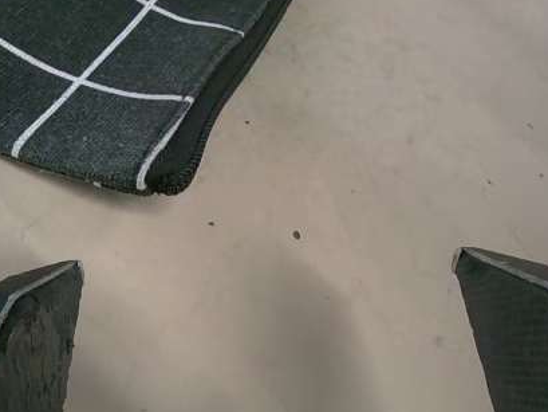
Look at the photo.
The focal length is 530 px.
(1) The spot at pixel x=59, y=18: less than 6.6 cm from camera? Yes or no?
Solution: No.
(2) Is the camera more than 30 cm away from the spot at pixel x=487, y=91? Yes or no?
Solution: No.
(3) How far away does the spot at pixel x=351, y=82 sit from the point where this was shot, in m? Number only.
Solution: 0.187
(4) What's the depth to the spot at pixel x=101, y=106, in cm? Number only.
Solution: 12.7
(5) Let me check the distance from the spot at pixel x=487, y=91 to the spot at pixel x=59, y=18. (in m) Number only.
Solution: 0.158
